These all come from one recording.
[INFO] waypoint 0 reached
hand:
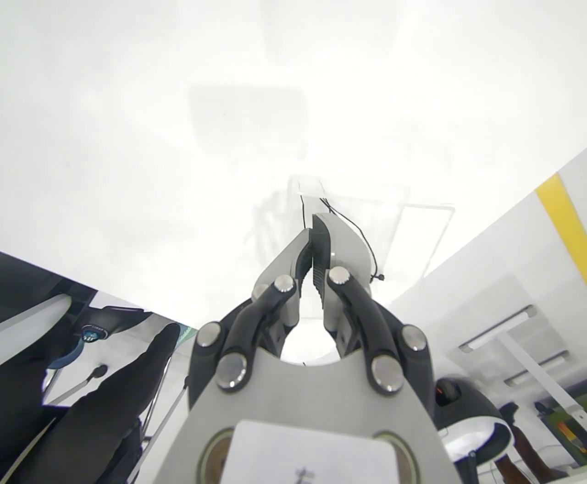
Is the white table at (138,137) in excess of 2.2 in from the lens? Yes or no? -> Yes
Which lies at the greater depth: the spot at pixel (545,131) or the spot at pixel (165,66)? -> The spot at pixel (545,131)
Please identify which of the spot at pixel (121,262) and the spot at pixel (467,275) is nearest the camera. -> The spot at pixel (121,262)
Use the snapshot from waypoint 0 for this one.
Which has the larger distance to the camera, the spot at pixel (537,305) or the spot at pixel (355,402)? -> The spot at pixel (537,305)
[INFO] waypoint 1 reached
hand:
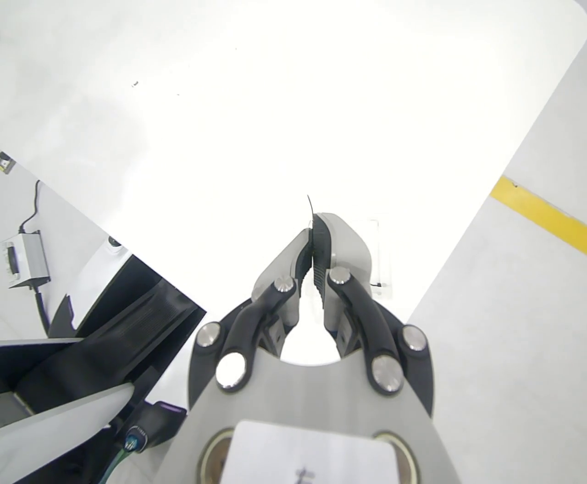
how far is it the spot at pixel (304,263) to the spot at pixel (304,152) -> About 8.3 in
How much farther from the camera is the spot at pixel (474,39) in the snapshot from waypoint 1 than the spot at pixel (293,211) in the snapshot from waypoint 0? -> 4.5 in
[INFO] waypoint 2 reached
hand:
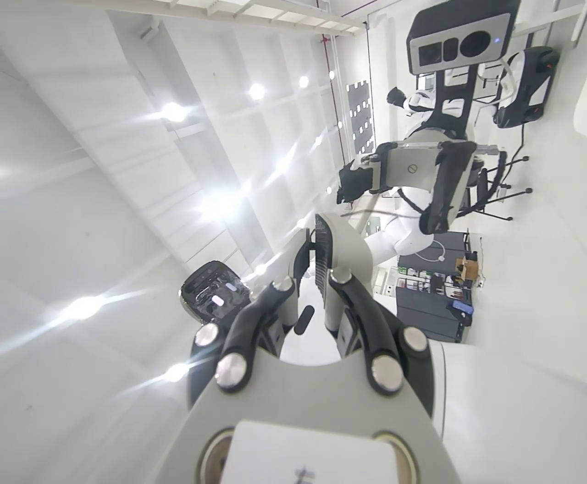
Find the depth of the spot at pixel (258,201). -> About 203.9 in
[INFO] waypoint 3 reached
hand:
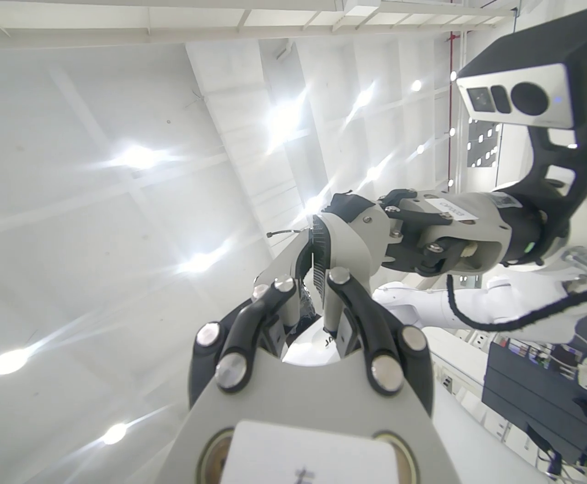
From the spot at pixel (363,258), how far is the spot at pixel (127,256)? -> About 178.7 in
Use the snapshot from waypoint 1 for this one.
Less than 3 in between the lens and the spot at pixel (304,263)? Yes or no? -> No
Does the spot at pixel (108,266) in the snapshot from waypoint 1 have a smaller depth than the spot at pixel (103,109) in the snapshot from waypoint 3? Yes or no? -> Yes
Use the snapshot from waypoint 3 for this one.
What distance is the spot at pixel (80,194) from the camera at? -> About 119.2 in
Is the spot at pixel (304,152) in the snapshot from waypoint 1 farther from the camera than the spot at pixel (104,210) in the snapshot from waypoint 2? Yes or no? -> No
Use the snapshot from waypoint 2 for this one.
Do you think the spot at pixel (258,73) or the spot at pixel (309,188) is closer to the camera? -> The spot at pixel (258,73)
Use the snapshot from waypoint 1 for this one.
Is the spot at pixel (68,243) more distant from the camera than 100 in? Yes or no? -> No
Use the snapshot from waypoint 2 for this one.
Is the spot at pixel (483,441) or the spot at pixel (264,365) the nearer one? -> The spot at pixel (264,365)
